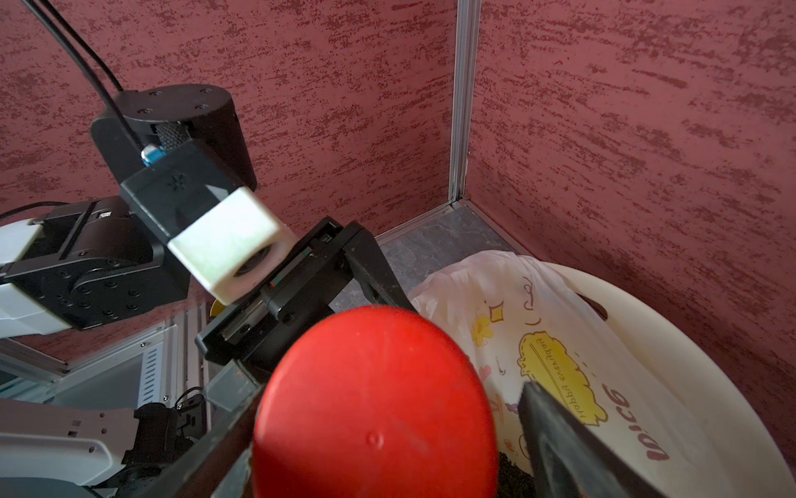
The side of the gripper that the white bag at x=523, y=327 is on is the right.
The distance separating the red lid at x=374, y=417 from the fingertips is three centimetres.
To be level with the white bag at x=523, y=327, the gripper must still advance seventeen centimetres.
